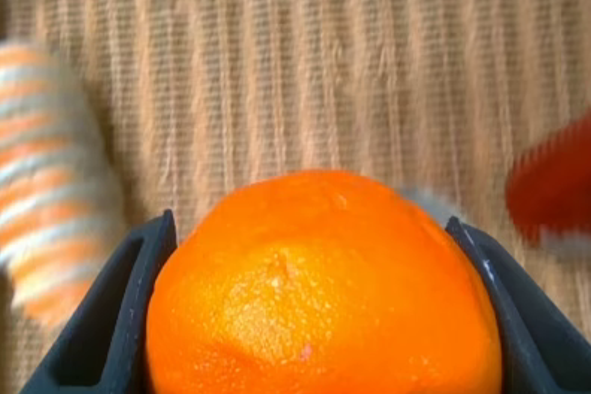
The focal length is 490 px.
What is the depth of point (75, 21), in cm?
27.4
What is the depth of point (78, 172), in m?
0.227
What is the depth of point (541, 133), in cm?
24.3
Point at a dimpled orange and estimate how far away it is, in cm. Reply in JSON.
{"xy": [323, 348], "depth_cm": 7.4}
